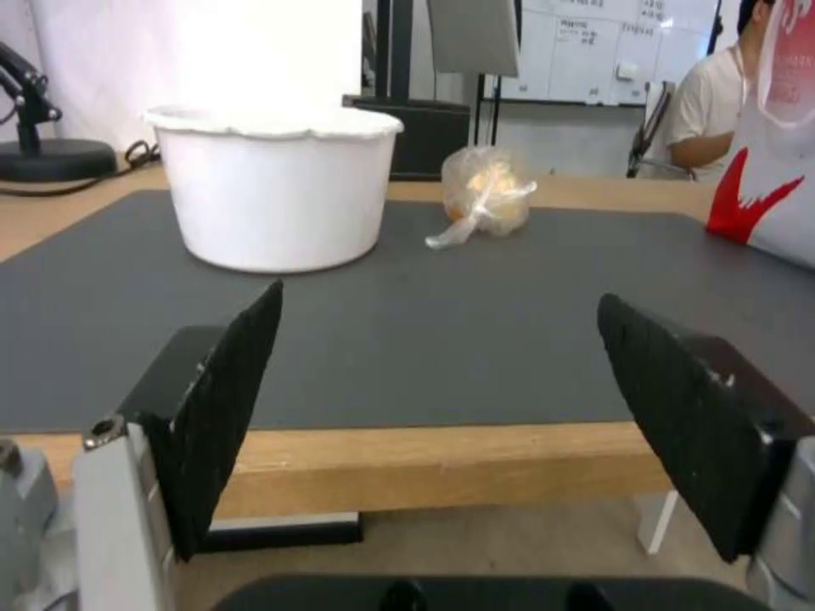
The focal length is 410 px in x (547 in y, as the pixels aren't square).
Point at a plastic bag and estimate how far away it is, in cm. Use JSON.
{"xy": [485, 189], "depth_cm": 44.5}
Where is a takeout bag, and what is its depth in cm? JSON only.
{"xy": [762, 209], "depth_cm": 45.3}
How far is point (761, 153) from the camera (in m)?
0.45
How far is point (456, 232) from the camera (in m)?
0.43
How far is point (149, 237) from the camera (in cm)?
38.6
